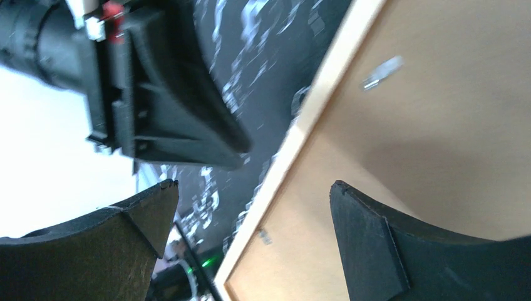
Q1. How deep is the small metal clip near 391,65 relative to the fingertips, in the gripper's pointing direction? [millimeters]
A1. About 45 millimeters

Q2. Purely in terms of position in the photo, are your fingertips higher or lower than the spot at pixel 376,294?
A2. Higher

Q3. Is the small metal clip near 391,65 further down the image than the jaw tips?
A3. No

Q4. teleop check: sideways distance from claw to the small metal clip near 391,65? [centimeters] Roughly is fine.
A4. 8 centimeters to the right

